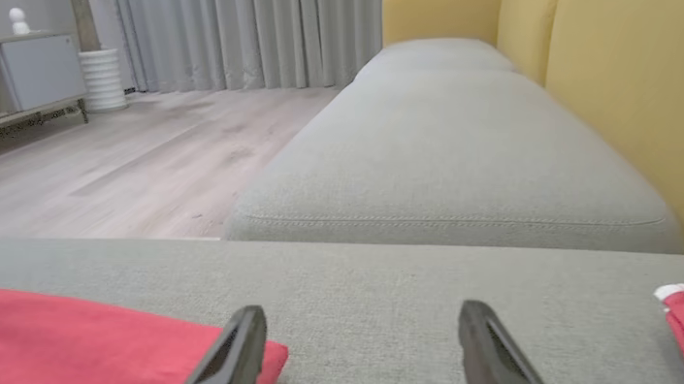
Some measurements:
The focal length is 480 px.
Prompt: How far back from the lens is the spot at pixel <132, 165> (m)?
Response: About 2.05 m.

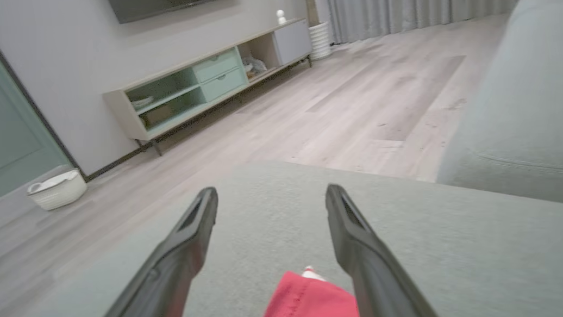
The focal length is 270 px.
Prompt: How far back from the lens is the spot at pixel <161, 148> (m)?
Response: About 2.02 m.

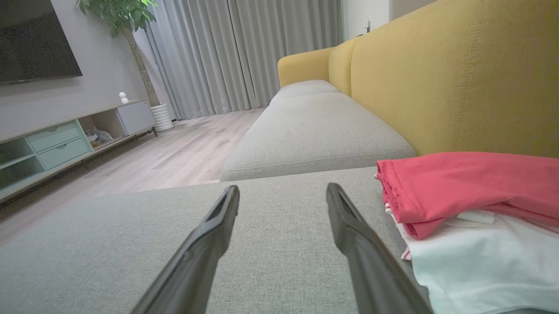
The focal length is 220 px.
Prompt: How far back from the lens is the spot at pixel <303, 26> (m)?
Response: About 3.07 m.

